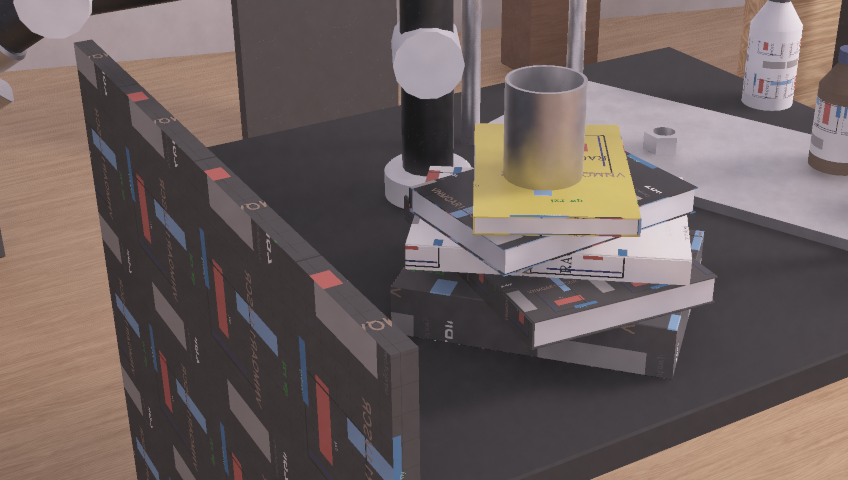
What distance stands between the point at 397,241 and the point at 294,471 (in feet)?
0.978

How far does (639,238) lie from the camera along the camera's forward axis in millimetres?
1019

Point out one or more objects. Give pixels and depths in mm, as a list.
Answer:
- book (560,209): 978 mm

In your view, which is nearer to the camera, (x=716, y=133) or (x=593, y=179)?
(x=593, y=179)

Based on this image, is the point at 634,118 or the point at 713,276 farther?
the point at 634,118

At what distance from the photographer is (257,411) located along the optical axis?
1.054 m

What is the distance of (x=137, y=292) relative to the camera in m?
1.338

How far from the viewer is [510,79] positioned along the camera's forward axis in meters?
1.011

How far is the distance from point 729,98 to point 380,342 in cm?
90.4

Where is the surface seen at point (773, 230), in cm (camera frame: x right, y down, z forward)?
(34.8, -0.9, 123.6)

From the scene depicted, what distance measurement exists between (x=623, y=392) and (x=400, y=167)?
407mm

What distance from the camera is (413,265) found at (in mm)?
1021

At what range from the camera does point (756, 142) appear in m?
1.403

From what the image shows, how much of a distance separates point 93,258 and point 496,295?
1652 millimetres

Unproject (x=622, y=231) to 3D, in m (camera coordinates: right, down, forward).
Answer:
(0.155, -0.007, 0.971)

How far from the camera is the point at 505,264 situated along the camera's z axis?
96.2cm

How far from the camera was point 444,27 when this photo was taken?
1208 mm

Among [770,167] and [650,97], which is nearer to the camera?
[770,167]
